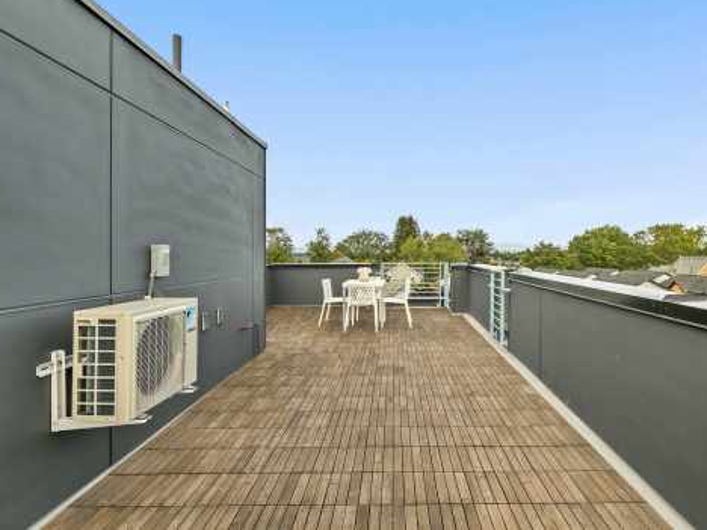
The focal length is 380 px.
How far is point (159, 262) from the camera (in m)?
2.387
